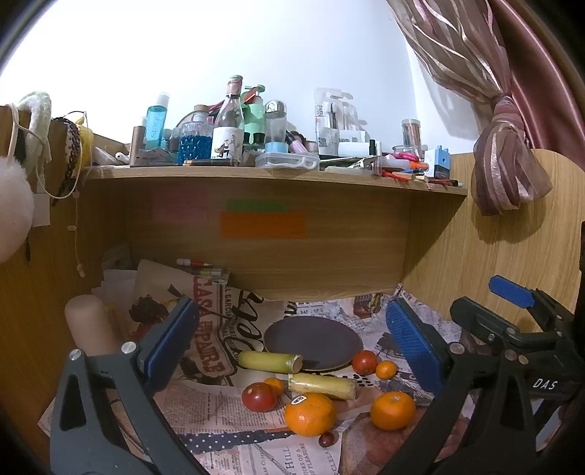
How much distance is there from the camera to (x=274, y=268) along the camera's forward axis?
55.5 cm

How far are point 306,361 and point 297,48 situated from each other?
760 millimetres

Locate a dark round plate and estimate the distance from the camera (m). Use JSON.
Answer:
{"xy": [313, 342], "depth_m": 0.434}

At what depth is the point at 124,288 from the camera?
0.349 metres

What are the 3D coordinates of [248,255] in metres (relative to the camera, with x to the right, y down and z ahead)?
(-0.105, 0.048, 0.536)

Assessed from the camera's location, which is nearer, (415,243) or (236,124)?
(236,124)

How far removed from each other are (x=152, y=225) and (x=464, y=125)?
0.819m

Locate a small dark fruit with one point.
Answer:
(326,439)

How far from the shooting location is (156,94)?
0.321m

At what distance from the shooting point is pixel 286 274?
564mm

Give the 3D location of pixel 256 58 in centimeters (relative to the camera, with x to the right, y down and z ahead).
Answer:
(-9.4, -47.1, 45.4)

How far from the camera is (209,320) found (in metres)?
0.414

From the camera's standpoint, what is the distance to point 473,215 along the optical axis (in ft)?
1.183

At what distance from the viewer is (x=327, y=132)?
0.454 m

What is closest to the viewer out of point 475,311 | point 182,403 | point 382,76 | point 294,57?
point 475,311

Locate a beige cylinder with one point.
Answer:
(90, 325)

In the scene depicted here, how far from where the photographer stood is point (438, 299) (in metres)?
0.460

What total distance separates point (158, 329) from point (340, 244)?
533mm

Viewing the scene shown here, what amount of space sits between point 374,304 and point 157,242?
617 millimetres

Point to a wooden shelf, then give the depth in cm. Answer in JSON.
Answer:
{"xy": [271, 172], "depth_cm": 30.0}

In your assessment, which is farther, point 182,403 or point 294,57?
point 294,57
